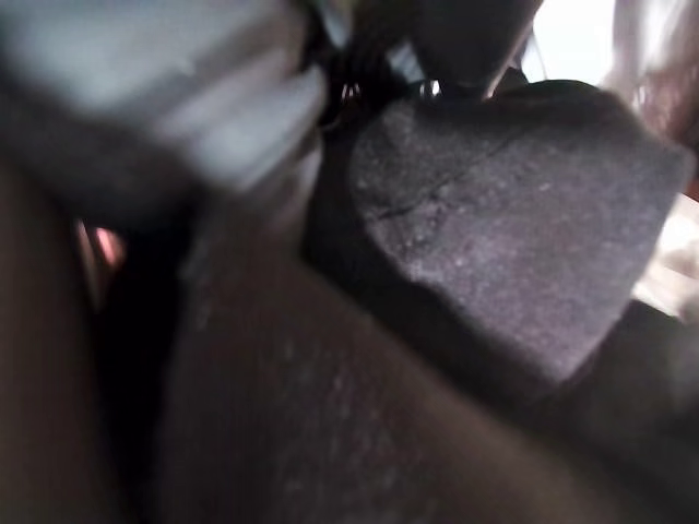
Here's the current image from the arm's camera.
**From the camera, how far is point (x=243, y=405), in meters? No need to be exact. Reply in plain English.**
From the viewpoint of this photo, point (x=243, y=405) is 0.04 m away.

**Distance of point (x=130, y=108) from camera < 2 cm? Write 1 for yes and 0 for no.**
0

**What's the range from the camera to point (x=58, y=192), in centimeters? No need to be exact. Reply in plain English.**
The camera is separated from point (x=58, y=192) by 5 cm.

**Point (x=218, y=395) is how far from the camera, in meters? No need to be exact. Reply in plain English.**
The distance from the camera to point (x=218, y=395) is 0.04 m.

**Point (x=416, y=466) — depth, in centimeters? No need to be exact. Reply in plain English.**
The camera sees point (x=416, y=466) at a depth of 5 cm.

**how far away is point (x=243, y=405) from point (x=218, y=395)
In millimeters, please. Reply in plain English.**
Measured in 3D, the distance from point (x=218, y=395) to point (x=243, y=405) is 4 mm.

